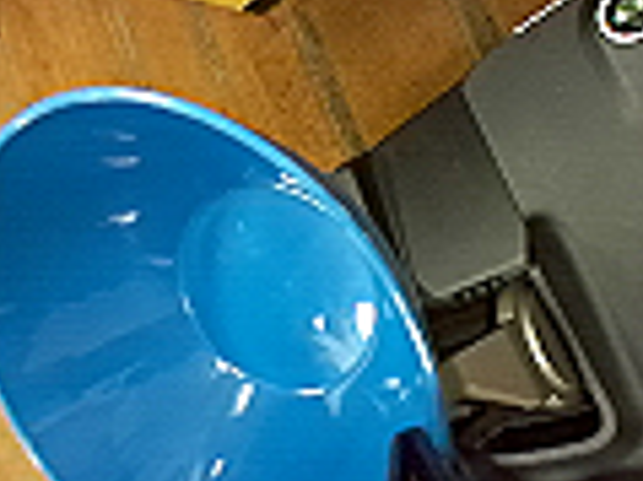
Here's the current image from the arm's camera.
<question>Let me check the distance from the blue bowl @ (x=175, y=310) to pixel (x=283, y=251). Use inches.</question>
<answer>approx. 2.1 in</answer>
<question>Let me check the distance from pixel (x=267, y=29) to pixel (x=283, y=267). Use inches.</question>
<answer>approx. 40.3 in</answer>
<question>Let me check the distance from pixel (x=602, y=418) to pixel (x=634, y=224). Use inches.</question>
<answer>approx. 7.2 in</answer>
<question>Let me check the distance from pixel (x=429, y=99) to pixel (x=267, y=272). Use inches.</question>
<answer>approx. 29.6 in</answer>
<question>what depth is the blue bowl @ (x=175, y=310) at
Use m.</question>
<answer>approx. 0.206 m</answer>
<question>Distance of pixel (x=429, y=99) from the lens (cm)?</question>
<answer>approx. 86.5 cm</answer>
